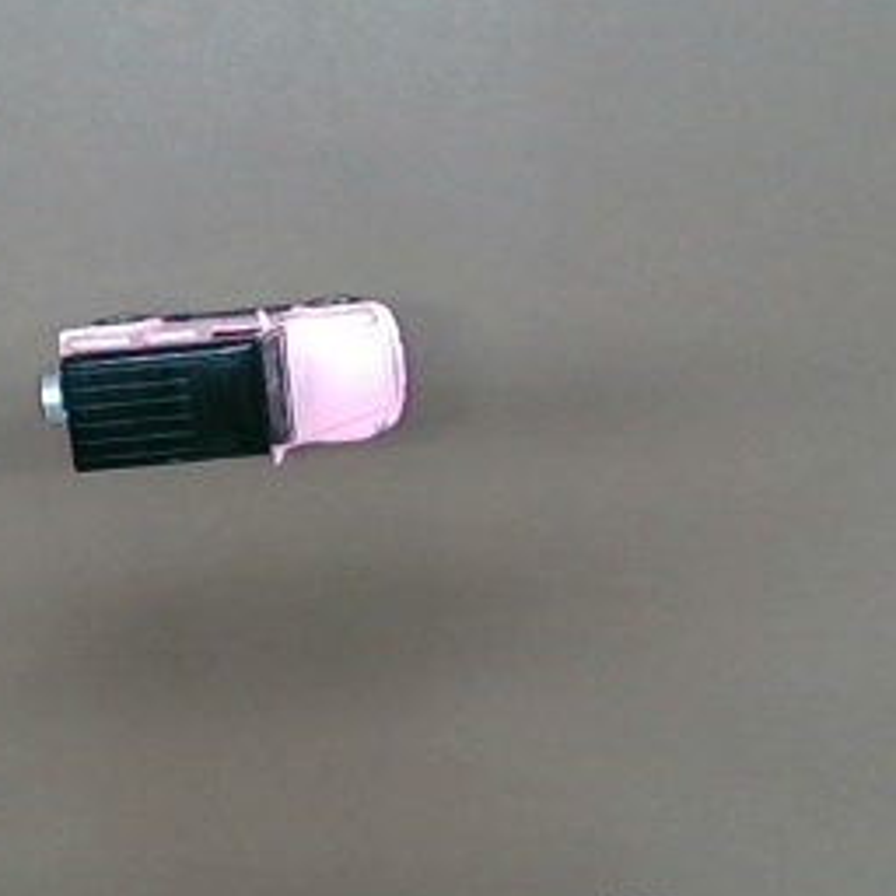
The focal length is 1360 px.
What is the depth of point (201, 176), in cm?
51.1
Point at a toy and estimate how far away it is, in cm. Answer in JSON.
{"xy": [274, 383], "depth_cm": 47.7}
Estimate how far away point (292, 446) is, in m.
0.491
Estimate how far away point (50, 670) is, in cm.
55.1
